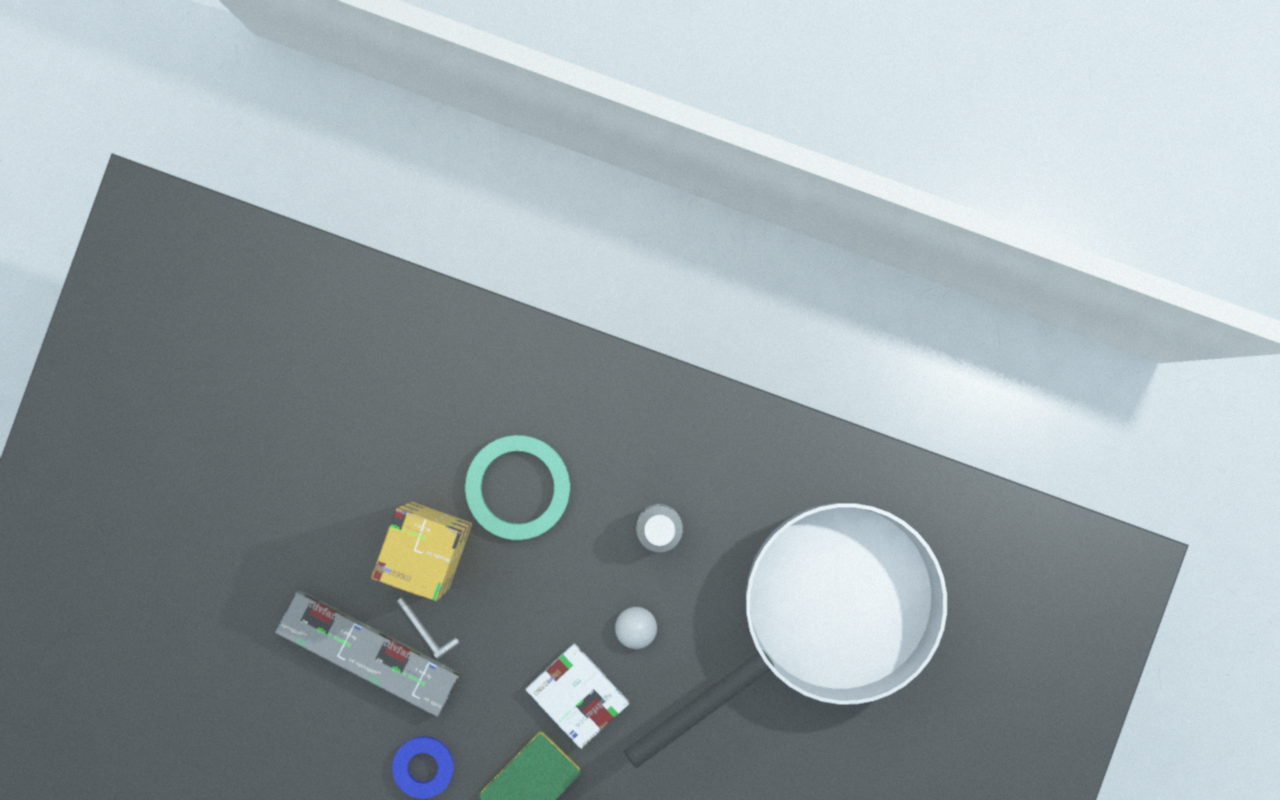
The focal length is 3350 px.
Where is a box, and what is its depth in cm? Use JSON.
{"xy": [367, 653], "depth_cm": 341.6}
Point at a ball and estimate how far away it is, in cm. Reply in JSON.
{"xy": [636, 627], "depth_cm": 341.3}
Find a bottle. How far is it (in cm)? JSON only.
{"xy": [659, 528], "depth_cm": 335.3}
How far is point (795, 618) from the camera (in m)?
3.45
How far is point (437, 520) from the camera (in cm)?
327.8
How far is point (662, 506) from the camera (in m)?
3.39
